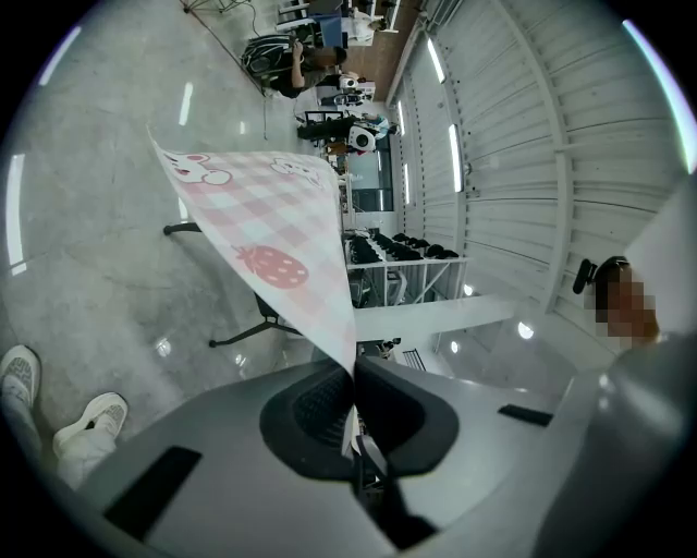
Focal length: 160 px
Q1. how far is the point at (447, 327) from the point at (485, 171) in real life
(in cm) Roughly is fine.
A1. 226 centimetres

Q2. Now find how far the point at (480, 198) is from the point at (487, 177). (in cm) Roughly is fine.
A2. 34 centimetres

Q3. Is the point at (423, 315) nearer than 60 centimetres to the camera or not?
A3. No

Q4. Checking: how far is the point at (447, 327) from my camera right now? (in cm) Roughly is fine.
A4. 136 centimetres

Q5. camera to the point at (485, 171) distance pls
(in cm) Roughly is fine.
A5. 171 centimetres

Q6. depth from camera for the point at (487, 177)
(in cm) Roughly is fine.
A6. 170 centimetres

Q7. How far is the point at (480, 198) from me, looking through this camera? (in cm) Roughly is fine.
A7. 193 centimetres

